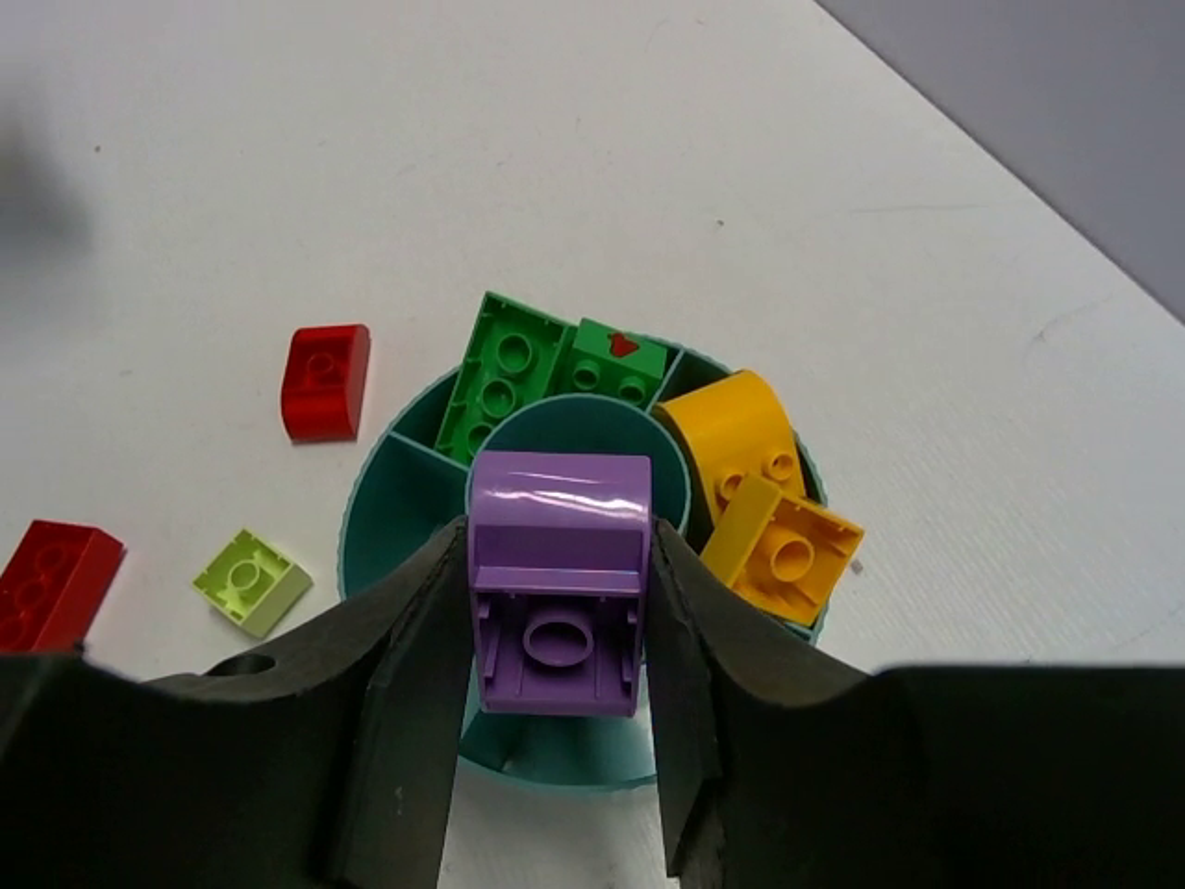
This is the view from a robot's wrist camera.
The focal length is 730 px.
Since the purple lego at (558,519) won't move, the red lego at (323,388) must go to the right in the image to meet it.
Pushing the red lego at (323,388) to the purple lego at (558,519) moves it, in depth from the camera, closer
